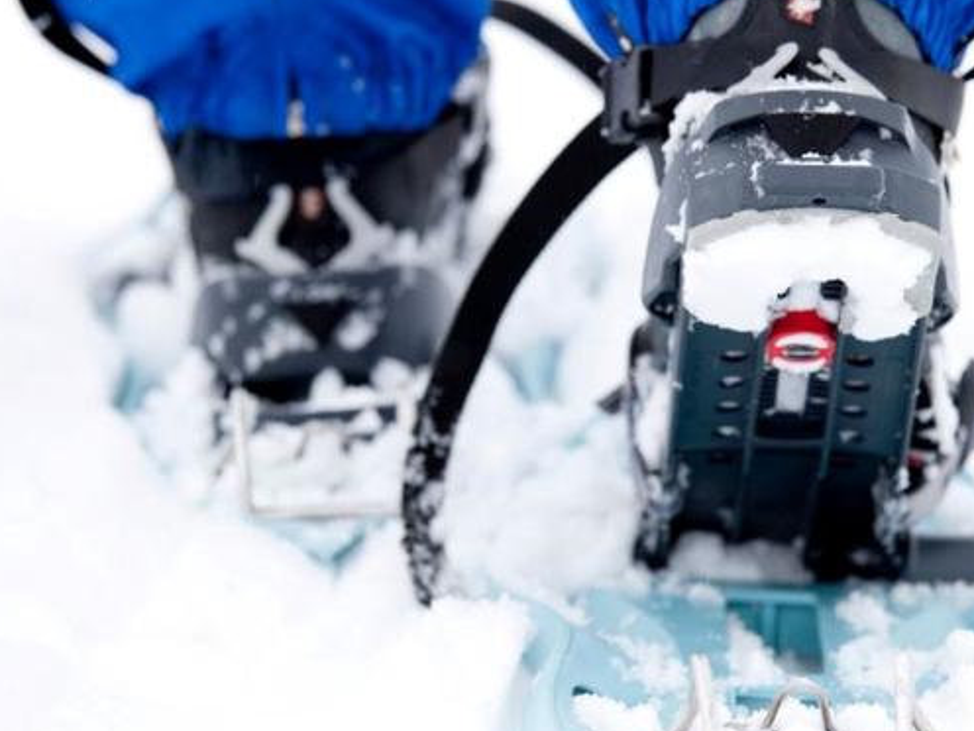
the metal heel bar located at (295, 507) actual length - 7.5 centimetres
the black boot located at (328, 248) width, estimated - 11.6 centimetres
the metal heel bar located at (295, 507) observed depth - 75.5 centimetres
